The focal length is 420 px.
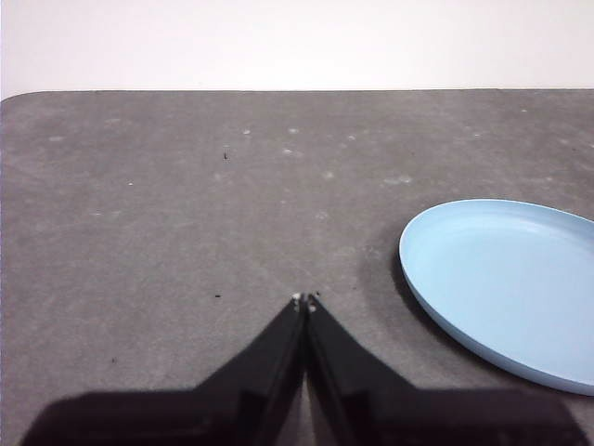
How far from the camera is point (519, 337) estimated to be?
0.276m

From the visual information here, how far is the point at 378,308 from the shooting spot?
0.298 metres

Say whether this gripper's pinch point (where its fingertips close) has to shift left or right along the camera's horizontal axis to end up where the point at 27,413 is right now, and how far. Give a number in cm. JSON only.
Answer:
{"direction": "left", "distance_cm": 14.5}

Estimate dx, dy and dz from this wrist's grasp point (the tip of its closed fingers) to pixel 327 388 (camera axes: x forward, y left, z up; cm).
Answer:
(-4.8, -0.5, -0.6)

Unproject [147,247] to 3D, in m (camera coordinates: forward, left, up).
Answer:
(0.344, 0.128, -0.019)

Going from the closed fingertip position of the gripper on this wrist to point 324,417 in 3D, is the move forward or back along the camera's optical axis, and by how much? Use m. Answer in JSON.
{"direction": "back", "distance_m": 0.041}

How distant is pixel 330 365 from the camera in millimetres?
87

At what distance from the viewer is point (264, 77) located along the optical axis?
73.6 centimetres

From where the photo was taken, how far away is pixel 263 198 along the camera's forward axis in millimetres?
422

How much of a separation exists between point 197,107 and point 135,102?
0.097 m

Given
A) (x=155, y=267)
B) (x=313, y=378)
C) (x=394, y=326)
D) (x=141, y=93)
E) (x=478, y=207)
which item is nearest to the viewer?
(x=313, y=378)

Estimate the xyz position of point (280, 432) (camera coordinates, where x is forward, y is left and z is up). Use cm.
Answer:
(8.9, 0.5, -4.4)

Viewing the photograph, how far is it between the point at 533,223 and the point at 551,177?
0.151 m

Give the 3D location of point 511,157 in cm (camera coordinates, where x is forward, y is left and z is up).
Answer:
(53.5, -26.2, 8.4)

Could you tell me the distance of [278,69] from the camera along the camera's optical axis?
73.2 cm

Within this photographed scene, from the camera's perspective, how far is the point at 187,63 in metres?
0.708

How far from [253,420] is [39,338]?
0.840 ft

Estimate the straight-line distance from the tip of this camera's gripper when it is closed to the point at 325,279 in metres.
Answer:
0.191

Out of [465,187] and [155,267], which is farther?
[465,187]

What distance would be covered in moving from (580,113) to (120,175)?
2.316 ft

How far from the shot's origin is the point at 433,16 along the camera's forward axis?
71.7cm

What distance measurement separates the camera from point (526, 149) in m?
0.557

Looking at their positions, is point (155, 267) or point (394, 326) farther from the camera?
point (155, 267)

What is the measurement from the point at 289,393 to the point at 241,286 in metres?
0.216

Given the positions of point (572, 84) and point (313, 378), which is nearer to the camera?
point (313, 378)

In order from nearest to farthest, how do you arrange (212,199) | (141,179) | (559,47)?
(212,199)
(141,179)
(559,47)

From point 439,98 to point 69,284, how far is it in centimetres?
64.8
